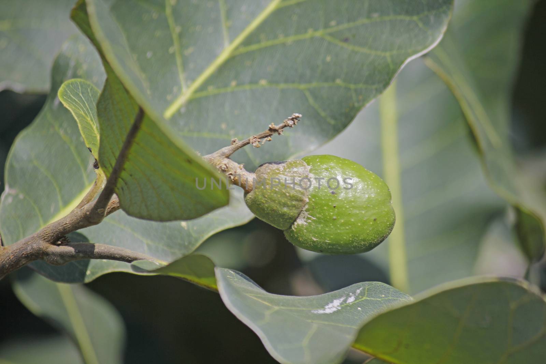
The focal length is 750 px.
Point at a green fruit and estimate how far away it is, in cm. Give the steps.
Pixel: (324, 203)
Endpoints: (254, 187), (394, 221)
Span in pixels = √((394 - 254)² + (221 - 187)²) = 144 px
True span ≈ 2.5 cm
Distance from the camera = focal length · true span / span in pixels = 750 · 2.5 / 144 = 13.0 cm
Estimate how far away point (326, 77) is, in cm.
16.3
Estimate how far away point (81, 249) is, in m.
0.124
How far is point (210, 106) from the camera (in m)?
0.165
